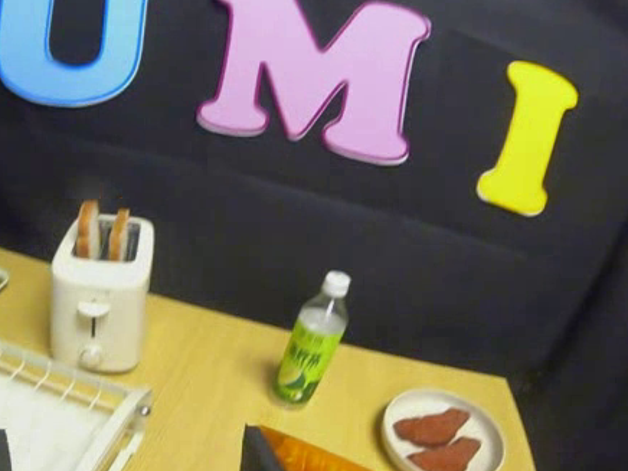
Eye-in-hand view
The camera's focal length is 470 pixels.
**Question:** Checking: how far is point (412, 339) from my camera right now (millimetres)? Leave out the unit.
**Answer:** 897

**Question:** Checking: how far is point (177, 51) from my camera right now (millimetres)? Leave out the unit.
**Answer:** 675

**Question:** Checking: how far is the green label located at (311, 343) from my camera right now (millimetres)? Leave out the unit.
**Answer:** 548

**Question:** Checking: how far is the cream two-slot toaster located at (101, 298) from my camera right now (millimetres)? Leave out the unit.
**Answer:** 492

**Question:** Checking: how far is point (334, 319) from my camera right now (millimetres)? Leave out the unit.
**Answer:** 552

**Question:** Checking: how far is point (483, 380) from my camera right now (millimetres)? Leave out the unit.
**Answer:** 768

